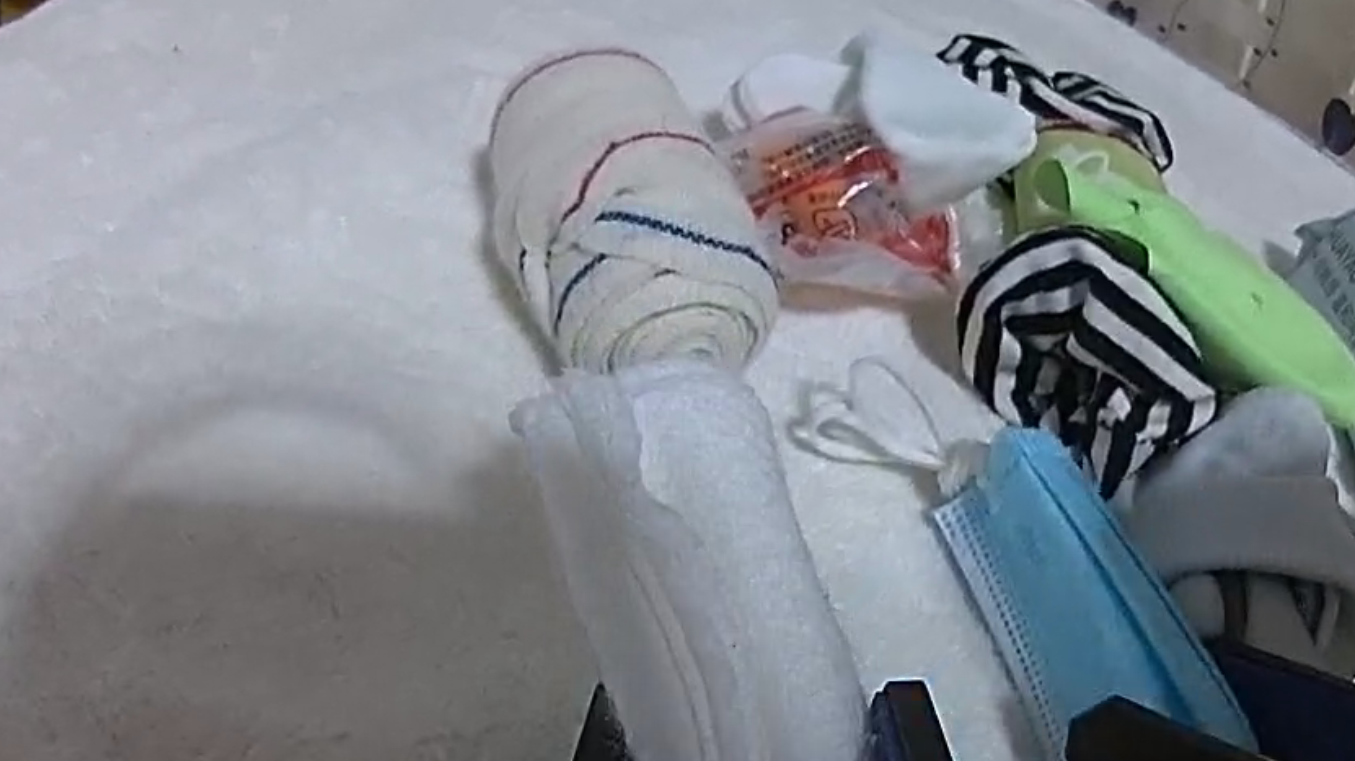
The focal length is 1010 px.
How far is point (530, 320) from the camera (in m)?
0.20
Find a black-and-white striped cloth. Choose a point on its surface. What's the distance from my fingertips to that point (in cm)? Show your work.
Where the fingertips would meet: at (750, 714), depth ~ 13.1 cm
Black-and-white striped cloth: at (1076, 349), depth ~ 21.3 cm
Forward = object depth - fingertip depth = 21.3 - 13.1 = 8.2 cm
Right of the fingertips ~ 7.2 cm
Down from the fingertips ~ -5.7 cm
Total distance = sqrt(forward**2 + right**2 + down**2) = sqrt(8.2**2 + 7.2**2 + (-5.7)**2) = 12.3 cm
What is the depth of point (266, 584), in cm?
14.3
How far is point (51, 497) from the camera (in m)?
0.14
